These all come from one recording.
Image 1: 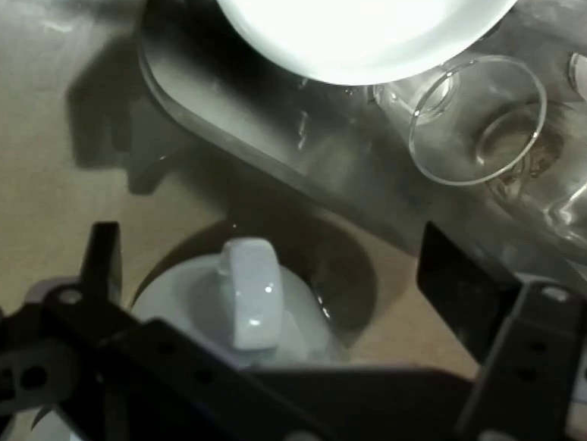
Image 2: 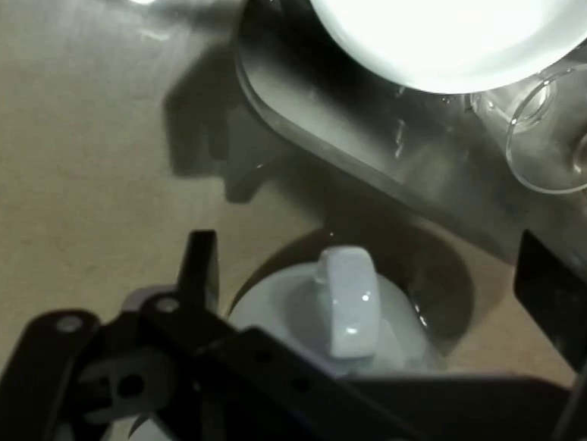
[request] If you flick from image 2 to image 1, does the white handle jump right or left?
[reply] left
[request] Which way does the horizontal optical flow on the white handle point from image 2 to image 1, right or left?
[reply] left
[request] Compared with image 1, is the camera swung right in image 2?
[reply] no
